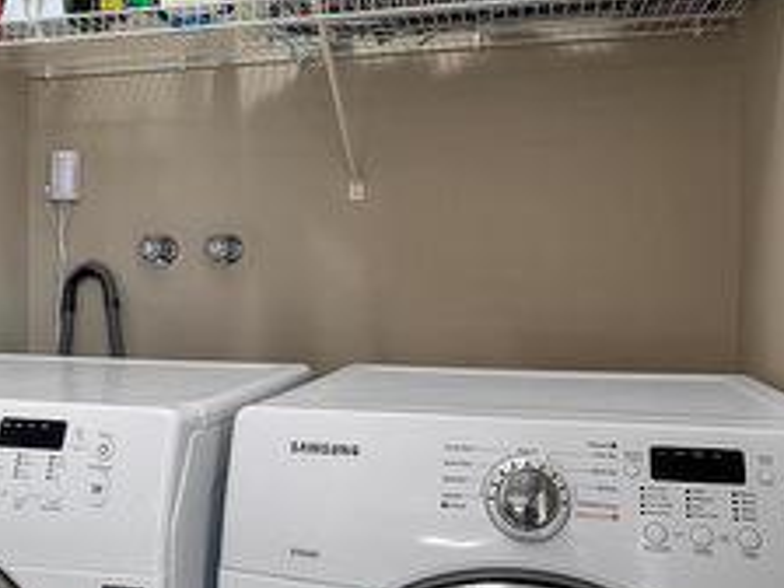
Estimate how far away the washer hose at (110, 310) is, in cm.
198.7
